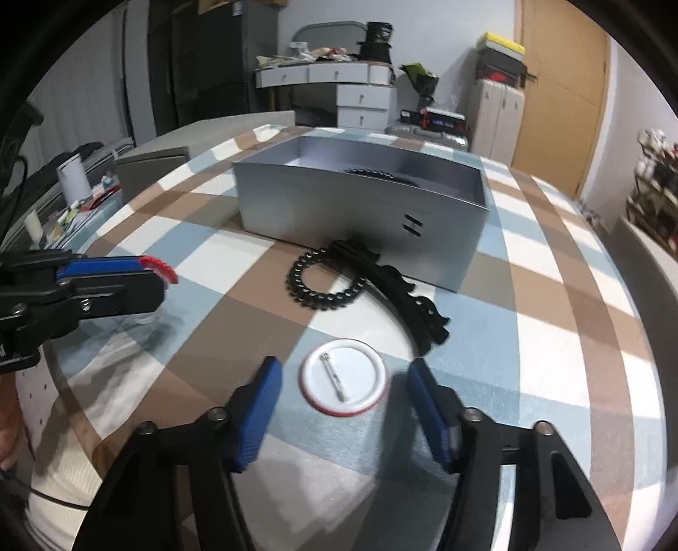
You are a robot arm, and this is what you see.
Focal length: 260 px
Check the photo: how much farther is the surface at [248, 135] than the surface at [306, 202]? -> 27.6 centimetres
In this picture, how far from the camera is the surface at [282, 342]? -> 13.8 centimetres
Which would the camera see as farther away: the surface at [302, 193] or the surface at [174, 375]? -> the surface at [302, 193]
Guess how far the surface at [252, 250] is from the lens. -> 19.6 centimetres
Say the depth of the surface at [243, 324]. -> 14.5 centimetres
